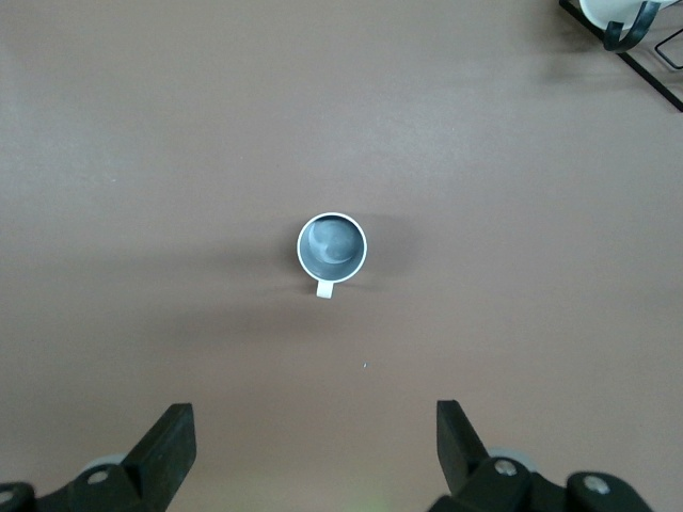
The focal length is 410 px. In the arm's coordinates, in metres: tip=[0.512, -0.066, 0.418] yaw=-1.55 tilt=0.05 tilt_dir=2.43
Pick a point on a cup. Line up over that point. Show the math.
Cup: pixel (331, 244)
Spot straight below the gripper: (344, 253)
Offset right in the image ~ -0.018 m
Offset up in the image ~ 0.013 m
Image right, in the arm's axes = (cos(yaw), sin(yaw)) = (cos(-1.55), sin(-1.55)) = (0.021, -1.000)
Image up, in the arm's axes = (-sin(yaw), cos(yaw)) = (1.000, 0.021)
Move = offset right * image right + offset up * image up = -0.018 * (0.021, -1.000) + 0.013 * (1.000, 0.021) = (0.013, 0.018) m
Target = tip + move = (0.512, -0.066) + (0.013, 0.018) = (0.525, -0.048) m
Length of the move = sqrt(0.013**2 + 0.018**2) = 0.022 m
Already lined up (within 0.02 m)? 0.022 >= 0.02, so no
